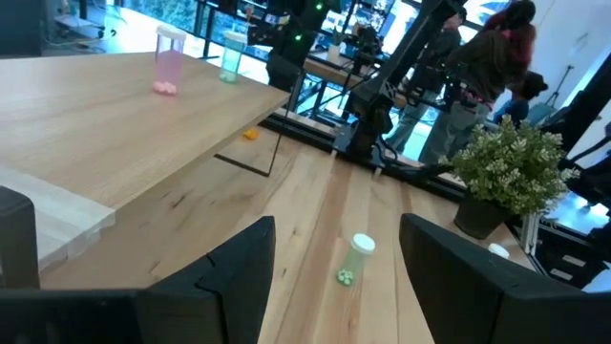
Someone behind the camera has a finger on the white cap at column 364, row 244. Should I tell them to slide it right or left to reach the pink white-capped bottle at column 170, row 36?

left

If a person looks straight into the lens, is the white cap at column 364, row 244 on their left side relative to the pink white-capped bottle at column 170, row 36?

yes

